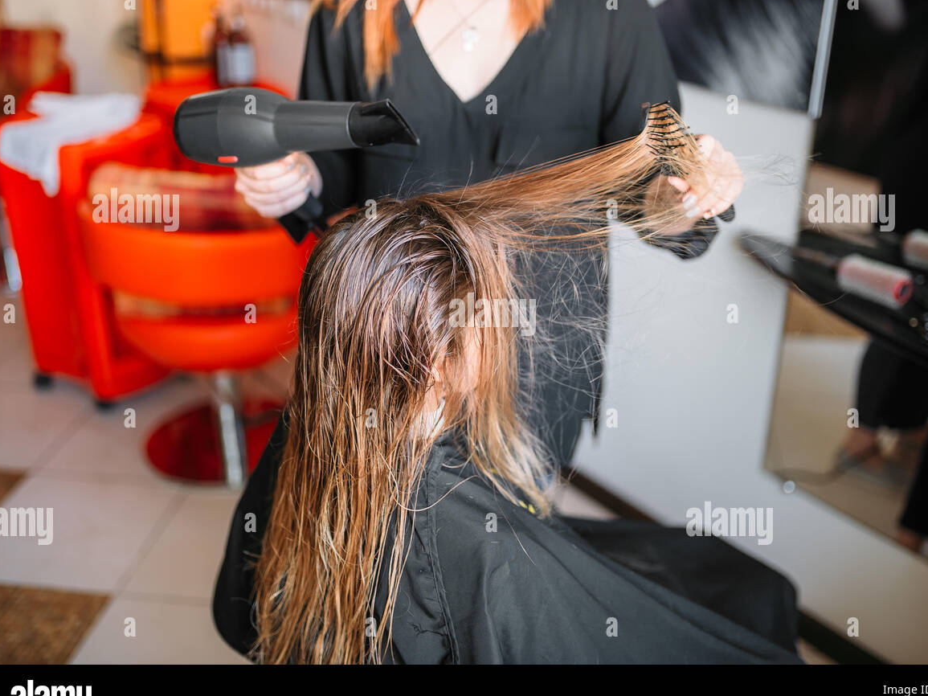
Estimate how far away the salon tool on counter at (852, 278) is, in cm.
137.4
